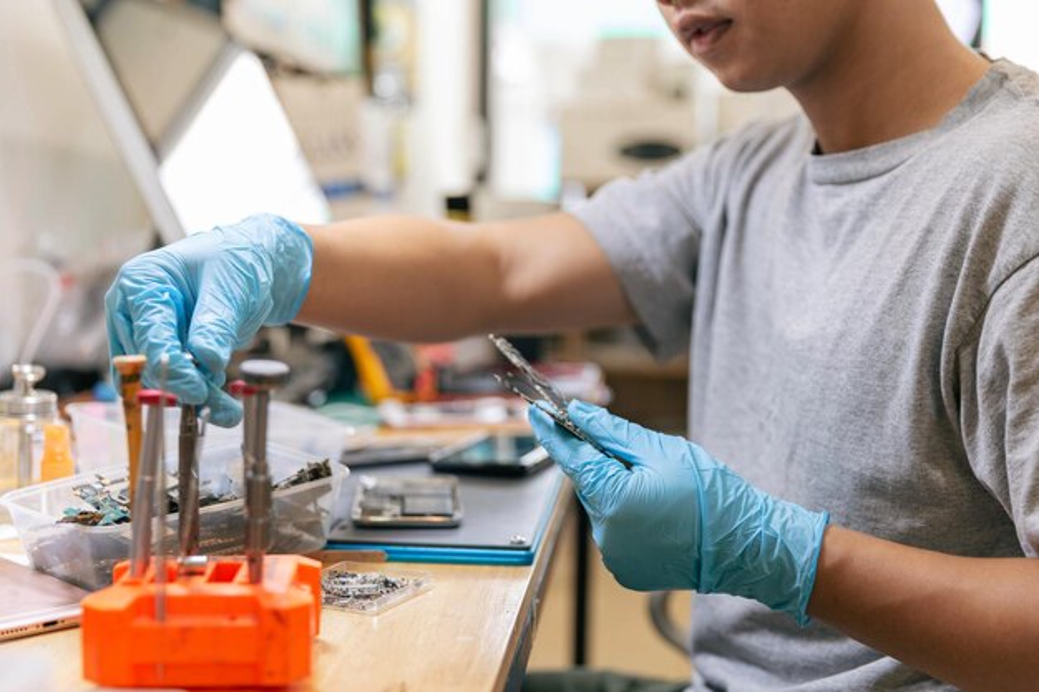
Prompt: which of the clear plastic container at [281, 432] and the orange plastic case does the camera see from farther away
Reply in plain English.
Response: The more distant is the clear plastic container.

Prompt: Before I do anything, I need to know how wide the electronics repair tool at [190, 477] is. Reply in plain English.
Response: Looks like 1cm.

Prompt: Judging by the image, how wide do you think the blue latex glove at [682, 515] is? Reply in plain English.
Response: Close to 8cm.

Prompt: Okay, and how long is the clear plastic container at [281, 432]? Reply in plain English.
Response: It's about 20cm long.

